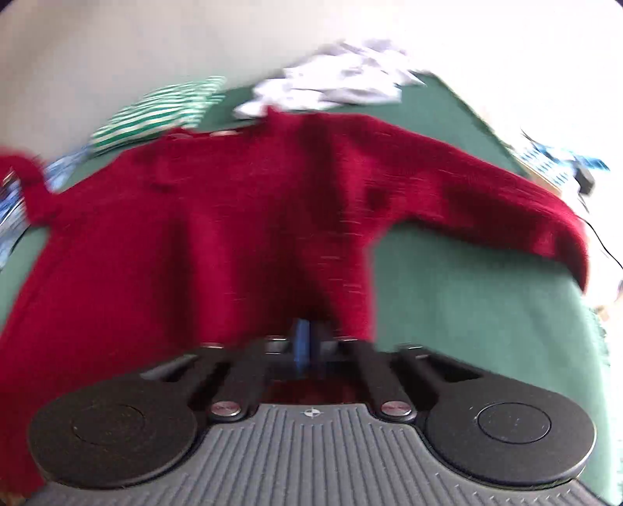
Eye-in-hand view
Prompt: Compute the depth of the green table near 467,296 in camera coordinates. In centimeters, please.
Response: That's 16.7 centimeters.

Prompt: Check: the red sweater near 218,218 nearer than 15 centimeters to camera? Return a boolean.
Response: False

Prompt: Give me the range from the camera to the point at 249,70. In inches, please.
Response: That's 20.7 inches.

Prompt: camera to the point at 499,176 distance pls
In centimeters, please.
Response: The camera is 18.2 centimeters from the point at 499,176.

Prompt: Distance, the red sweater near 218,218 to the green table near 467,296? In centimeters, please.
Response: About 17.5 centimeters.

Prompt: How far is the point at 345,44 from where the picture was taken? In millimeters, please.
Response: About 465 millimeters from the camera.

